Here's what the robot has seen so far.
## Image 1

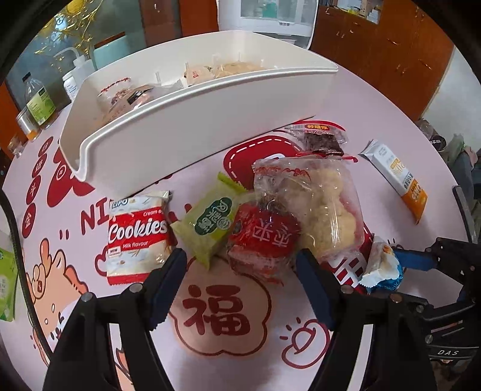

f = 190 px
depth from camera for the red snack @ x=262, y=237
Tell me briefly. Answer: Approximately 110 mm.
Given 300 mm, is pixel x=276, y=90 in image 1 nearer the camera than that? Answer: yes
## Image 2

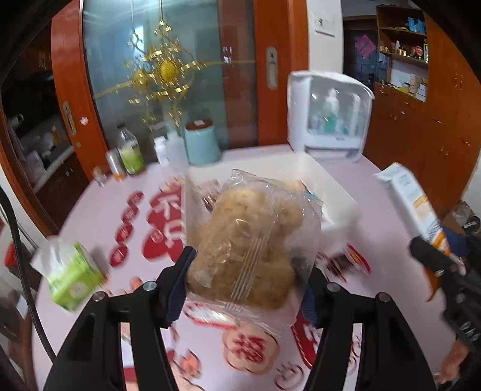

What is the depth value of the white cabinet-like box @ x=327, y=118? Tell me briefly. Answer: That's 482 mm.
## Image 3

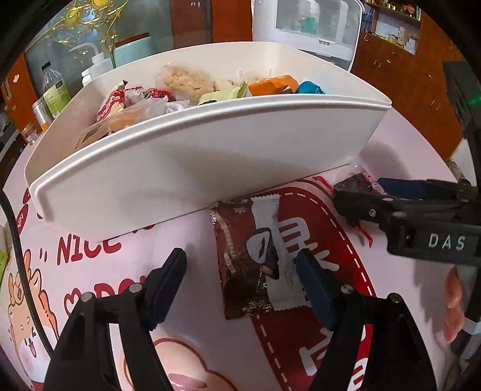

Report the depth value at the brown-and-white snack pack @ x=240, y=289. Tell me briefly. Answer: 104 mm or so.
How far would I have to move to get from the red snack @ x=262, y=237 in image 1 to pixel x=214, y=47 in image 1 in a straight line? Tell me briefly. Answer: Best guess: 365 mm.
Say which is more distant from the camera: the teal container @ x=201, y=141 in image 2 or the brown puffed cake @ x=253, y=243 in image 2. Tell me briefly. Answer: I'd go with the teal container.
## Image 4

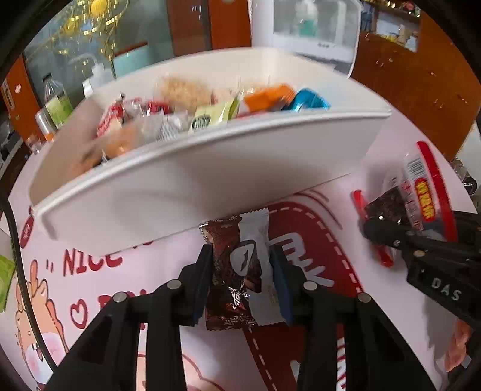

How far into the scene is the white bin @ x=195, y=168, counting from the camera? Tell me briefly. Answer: 91 mm or so.
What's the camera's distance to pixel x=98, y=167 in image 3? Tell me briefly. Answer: Roughly 69 mm.
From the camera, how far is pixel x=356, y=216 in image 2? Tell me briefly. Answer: Estimated at 277 mm.
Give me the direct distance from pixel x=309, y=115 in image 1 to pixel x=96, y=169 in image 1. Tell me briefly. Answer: Estimated: 257 mm.
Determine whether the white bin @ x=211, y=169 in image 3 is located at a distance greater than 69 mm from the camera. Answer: yes
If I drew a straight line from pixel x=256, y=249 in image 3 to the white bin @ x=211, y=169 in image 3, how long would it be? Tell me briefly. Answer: About 57 mm, straight-line.
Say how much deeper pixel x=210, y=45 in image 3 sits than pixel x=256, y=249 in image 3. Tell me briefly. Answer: by 91 mm
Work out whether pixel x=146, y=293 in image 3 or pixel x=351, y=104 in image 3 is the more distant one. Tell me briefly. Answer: Pixel x=351, y=104 in image 3, by depth.
